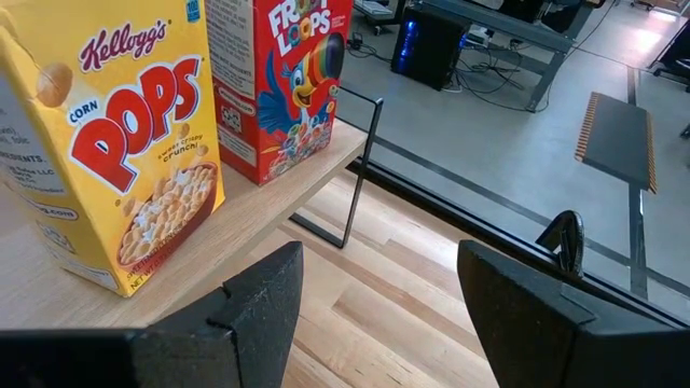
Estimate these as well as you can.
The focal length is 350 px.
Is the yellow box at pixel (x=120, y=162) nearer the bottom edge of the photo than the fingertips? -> No.
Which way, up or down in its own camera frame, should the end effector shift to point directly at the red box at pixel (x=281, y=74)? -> Up.
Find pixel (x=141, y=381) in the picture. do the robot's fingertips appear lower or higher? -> Higher.
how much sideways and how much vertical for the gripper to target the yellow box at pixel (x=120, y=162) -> 3.6 inches to the left, 1.0 inches up.
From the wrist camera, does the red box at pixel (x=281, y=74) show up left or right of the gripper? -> Left.
